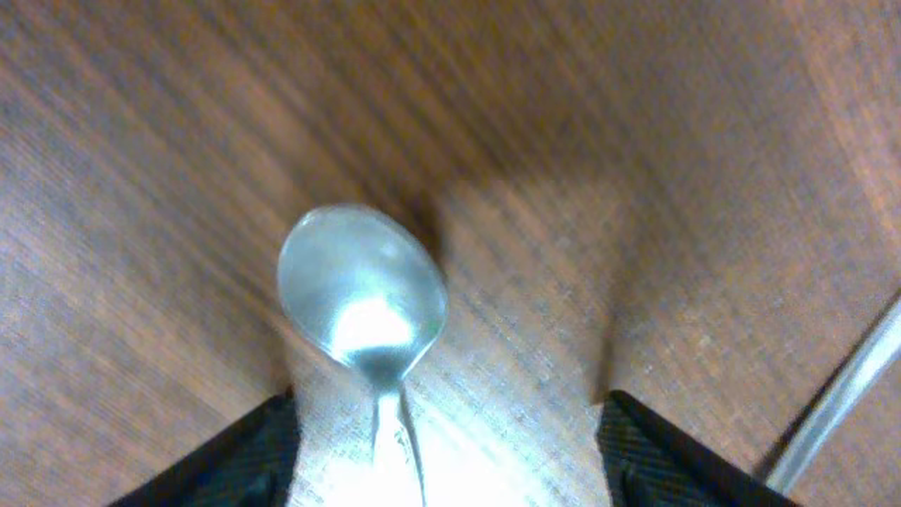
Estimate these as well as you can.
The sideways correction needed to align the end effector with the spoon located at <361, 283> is 15 mm left.
